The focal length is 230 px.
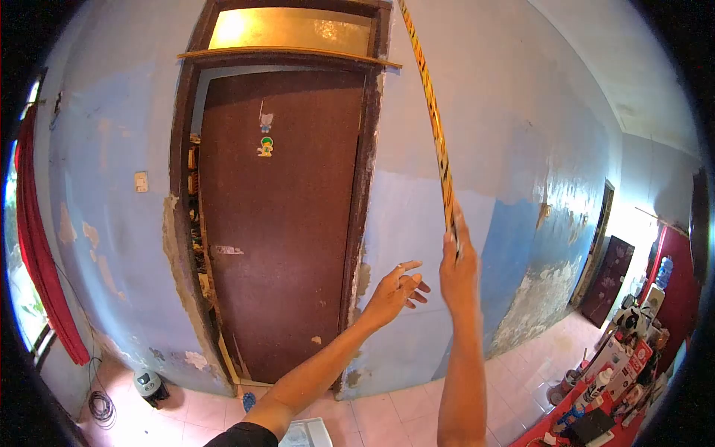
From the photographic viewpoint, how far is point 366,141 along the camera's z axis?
0.846m

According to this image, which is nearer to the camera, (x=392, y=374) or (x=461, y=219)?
(x=461, y=219)

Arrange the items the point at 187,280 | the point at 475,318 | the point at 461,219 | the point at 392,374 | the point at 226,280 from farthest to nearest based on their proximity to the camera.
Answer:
1. the point at 392,374
2. the point at 226,280
3. the point at 187,280
4. the point at 461,219
5. the point at 475,318

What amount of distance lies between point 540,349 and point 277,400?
286.6cm

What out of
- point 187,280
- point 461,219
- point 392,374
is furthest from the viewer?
point 392,374

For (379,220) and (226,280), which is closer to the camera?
(379,220)

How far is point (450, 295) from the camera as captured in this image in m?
0.298

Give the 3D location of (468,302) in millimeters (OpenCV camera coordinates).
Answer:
(158, 108, 286)

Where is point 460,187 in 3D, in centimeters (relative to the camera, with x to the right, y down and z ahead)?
(45.0, -16.9, 92.2)

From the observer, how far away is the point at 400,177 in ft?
2.975

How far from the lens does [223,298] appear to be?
109.8 cm

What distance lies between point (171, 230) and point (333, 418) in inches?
58.46

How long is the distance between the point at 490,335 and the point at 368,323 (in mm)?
1671

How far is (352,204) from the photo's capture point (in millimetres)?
953

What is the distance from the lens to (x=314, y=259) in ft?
3.428

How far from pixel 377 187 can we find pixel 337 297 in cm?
57.4

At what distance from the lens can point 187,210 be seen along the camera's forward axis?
762 mm

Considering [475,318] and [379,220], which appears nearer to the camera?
[475,318]

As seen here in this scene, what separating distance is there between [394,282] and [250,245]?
0.858m

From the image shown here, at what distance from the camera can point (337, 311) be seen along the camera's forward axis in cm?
113.1

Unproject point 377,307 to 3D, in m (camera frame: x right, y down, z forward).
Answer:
(0.035, 0.136, 0.368)

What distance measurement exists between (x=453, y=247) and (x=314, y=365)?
11.84 inches

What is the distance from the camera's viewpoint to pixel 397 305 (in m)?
0.364
